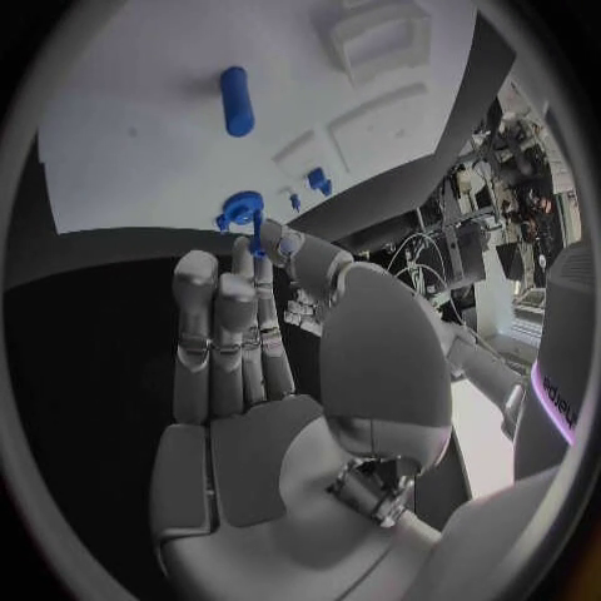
How far does the camera sit from pixel 242,157 (inches)?
5.8
How far does the camera sit from pixel 243,208 (inches)?
8.7
How far does the camera sit from pixel 167,226 (inches)?
7.5
How far does the camera sit from pixel 390,237 (inches)?
51.9
How far does the camera sit from pixel 219,132 (inches)?
4.2
